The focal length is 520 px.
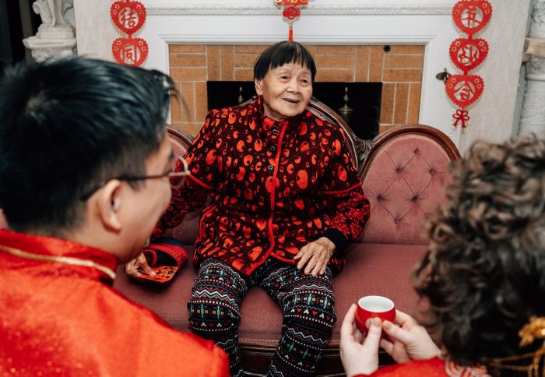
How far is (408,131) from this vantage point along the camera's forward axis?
7.25 feet

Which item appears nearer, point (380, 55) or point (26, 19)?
point (380, 55)

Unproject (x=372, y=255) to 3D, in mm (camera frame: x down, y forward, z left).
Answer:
(264, 2041, -392)

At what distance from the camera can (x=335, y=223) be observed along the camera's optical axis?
187cm

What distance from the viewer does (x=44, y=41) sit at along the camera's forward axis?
11.4ft

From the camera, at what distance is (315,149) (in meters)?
1.85

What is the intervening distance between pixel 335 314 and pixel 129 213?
0.98 meters

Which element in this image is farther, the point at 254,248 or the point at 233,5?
the point at 233,5

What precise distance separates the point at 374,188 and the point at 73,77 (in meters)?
1.58

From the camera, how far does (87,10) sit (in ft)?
11.4

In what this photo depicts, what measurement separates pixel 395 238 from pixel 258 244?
68 cm

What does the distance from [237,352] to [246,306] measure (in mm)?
147

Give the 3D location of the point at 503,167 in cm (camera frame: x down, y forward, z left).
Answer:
(-3, 72, -32)

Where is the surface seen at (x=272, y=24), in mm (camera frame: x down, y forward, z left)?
(-1105, 3512, 3)

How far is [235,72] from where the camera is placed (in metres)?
3.67

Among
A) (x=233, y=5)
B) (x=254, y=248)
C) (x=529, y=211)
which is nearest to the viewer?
(x=529, y=211)

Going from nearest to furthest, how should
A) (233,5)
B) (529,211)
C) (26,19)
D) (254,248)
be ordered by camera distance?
(529,211) < (254,248) < (233,5) < (26,19)

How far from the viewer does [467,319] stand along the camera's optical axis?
742 millimetres

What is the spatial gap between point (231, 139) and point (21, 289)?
1147 mm

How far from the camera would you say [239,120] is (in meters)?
1.90

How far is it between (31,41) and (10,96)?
3016mm

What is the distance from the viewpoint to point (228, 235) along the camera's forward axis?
6.06 ft

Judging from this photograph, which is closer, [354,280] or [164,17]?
[354,280]
